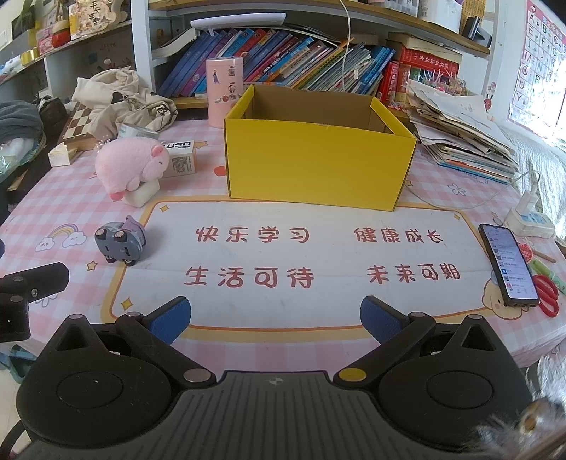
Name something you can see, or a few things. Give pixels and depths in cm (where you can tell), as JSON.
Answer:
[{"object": "small white box", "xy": [181, 159], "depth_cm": 40.1}, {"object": "phone", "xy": [509, 264]}, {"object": "charger", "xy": [529, 221]}]

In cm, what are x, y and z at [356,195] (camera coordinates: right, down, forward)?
(11.6, -5.6, 35.4)

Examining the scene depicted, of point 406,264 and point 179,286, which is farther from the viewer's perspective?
point 406,264

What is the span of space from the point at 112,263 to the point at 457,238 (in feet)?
1.586

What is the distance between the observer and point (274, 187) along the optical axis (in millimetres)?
356

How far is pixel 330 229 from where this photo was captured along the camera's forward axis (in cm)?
33.6

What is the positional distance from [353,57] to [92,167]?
2.303 feet

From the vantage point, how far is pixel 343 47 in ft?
1.816

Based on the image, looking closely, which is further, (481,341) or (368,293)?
(368,293)

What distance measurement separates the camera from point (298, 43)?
555mm

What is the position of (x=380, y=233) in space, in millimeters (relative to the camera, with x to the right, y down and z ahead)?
(143, -3, 335)

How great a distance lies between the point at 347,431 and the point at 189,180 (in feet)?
1.380

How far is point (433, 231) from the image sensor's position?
34.3 centimetres

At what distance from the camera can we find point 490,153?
1.451ft

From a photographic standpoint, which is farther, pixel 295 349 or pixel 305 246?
pixel 305 246

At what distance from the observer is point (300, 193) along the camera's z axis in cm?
36.0

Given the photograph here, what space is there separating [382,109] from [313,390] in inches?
18.25

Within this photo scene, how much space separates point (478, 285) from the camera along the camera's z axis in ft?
0.886
